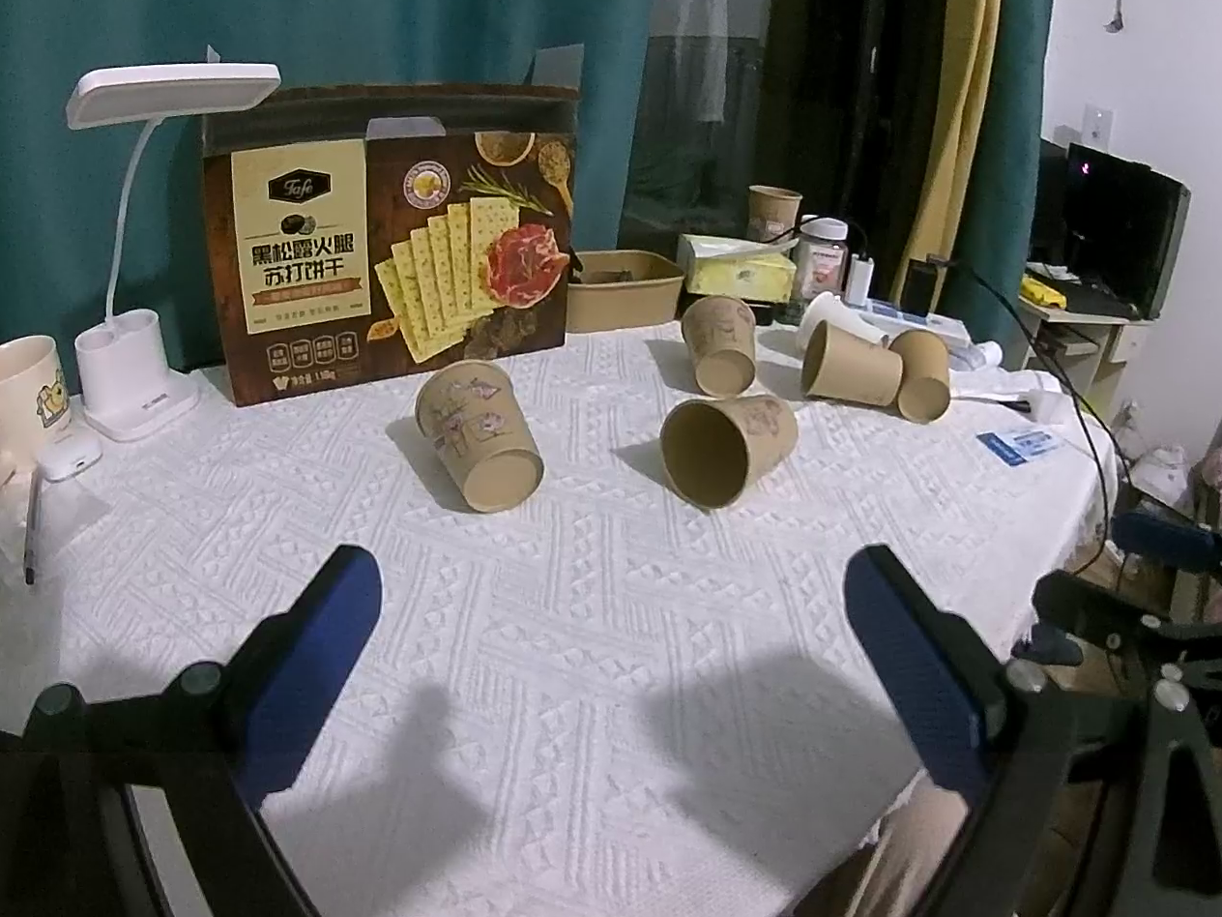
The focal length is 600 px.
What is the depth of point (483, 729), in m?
0.23
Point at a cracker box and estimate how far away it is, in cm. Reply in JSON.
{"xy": [388, 231], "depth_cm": 45.5}
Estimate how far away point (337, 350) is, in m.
0.47
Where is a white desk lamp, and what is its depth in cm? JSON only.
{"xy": [135, 393], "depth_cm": 39.1}
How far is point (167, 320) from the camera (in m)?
0.47
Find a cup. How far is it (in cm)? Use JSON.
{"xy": [469, 415], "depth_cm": 36.3}
